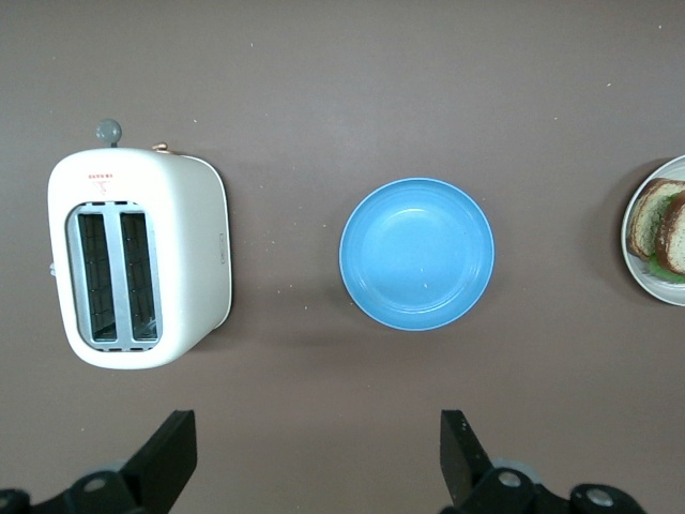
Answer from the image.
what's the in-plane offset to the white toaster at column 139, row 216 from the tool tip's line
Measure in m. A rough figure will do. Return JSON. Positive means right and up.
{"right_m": -0.21, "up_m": 0.09}
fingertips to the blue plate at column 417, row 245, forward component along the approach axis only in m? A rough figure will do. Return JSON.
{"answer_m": 0.39}
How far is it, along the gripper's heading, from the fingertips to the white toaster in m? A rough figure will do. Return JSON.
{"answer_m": 0.28}
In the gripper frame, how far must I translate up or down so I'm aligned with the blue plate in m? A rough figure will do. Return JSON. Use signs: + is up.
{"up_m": 0.05}
